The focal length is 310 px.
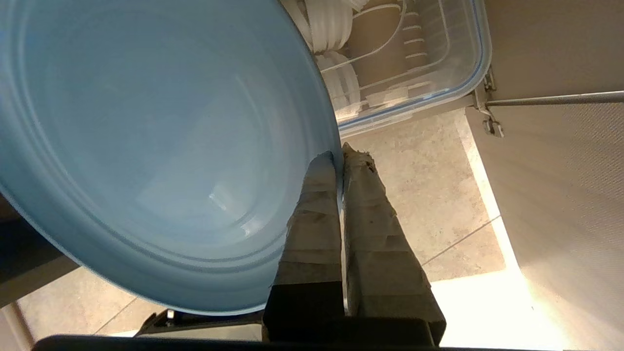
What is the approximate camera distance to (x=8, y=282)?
204 millimetres

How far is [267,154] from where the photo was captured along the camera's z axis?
0.165m

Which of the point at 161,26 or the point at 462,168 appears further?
the point at 462,168

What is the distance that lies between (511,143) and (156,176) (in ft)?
1.253

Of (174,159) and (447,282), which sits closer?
(174,159)

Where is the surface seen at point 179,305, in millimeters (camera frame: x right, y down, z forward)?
(-80, 77, 185)

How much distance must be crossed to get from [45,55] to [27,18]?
0.058 ft

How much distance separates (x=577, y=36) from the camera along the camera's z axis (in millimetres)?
200

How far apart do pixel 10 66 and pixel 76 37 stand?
0.035 m

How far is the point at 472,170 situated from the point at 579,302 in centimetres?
28.1

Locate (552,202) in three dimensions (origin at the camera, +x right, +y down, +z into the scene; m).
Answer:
(0.249, 0.026, 0.318)

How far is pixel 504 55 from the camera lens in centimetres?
30.6

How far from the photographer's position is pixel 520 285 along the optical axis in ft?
1.957

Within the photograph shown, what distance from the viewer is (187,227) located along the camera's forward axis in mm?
192

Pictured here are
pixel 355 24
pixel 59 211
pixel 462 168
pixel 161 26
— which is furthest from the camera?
pixel 462 168

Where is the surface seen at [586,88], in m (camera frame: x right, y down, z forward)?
(0.186, -0.060, 0.208)

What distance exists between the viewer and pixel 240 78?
15.2 cm

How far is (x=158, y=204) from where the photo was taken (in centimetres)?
19.1

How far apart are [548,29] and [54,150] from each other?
13.36 inches

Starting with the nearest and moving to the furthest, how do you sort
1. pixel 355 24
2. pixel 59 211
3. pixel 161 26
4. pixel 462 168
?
pixel 161 26, pixel 59 211, pixel 355 24, pixel 462 168

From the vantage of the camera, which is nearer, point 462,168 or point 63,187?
point 63,187

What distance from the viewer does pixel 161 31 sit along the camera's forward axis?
0.149 metres

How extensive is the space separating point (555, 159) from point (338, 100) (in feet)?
0.698
